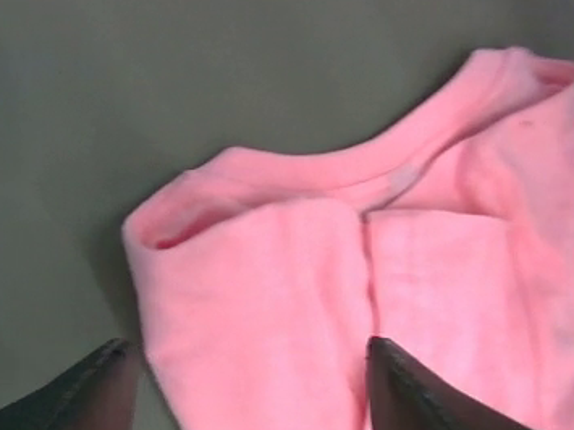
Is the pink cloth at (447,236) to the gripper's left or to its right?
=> Right
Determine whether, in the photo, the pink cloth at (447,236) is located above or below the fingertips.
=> Above
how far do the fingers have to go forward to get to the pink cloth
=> About 3.9 in
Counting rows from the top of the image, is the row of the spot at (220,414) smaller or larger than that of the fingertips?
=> Larger
